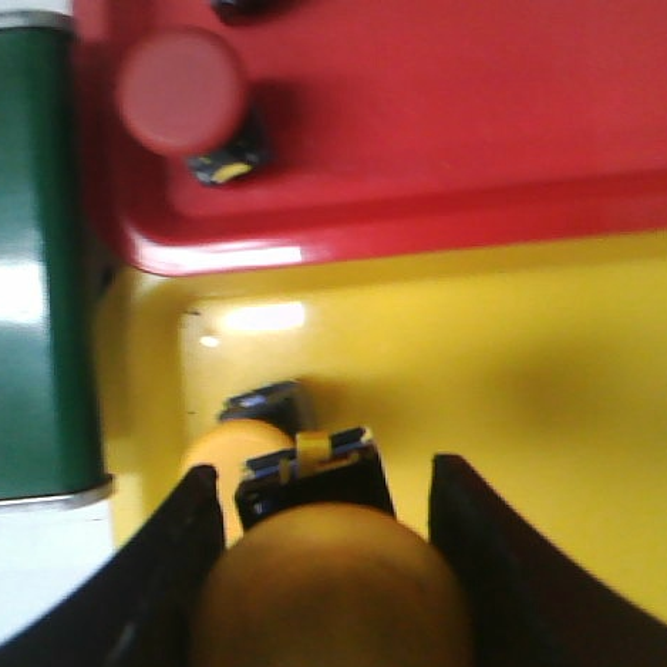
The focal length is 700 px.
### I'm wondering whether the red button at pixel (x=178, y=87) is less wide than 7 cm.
yep

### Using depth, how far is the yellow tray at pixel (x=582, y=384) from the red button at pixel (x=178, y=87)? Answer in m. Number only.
0.189

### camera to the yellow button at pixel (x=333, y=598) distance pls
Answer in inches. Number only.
3.4

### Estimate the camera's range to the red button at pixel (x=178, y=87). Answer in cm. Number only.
21.0

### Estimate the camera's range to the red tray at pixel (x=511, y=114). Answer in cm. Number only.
27.0

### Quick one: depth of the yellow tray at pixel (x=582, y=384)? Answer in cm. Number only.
28.1

